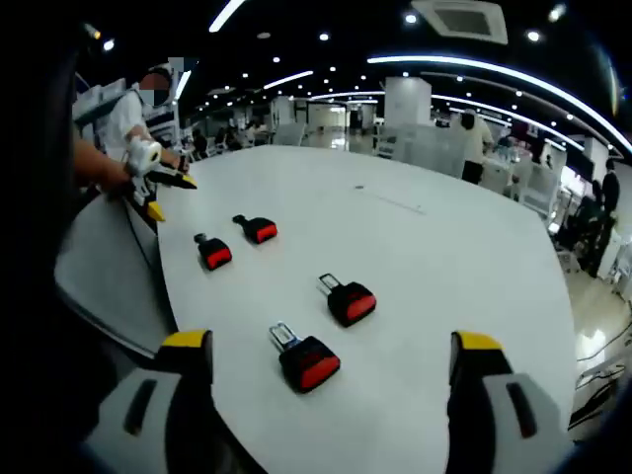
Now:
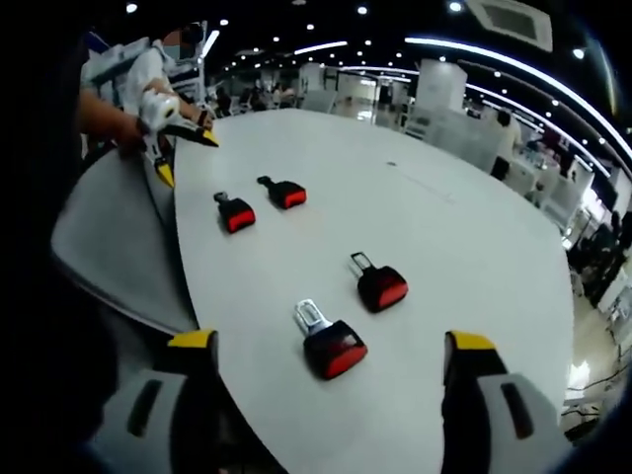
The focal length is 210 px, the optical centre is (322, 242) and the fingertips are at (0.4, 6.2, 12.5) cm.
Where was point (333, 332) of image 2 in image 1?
[305, 347]
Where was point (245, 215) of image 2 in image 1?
[222, 253]
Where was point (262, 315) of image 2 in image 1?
[242, 340]
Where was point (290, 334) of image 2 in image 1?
[268, 353]
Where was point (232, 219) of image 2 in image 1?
[211, 258]
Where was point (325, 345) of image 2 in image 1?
[299, 360]
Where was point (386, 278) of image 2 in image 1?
[353, 294]
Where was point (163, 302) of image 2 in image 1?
[154, 334]
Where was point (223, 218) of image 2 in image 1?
[203, 257]
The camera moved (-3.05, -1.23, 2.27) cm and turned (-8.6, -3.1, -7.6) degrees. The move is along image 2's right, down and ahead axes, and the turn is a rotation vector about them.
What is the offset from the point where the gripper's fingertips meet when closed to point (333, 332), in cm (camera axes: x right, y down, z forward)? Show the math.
In image 1: (305, 347)
Lens distortion: too large to triangulate
Depth by eye ≈ 17.8 cm
Right of the camera ≈ 1.0 cm
Down from the camera ≈ 8.2 cm
Offset = (right, down, depth) - fingertips = (1.0, 8.2, 17.8) - (0.4, 6.2, 12.5) = (0.6, 2.0, 5.3) cm
Would closing now pinch that exact spot? no
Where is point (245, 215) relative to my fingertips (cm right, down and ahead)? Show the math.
In image 1: (222, 253)
Lens distortion: too large to triangulate
Depth by eye ≈ 31.6 cm
Right of the camera ≈ -12.3 cm
Down from the camera ≈ -4.2 cm
Offset = (right, down, depth) - fingertips = (-12.3, -4.2, 31.6) - (0.4, 6.2, 12.5) = (-12.7, -10.4, 19.1) cm
Would closing now pinch that exact spot? no
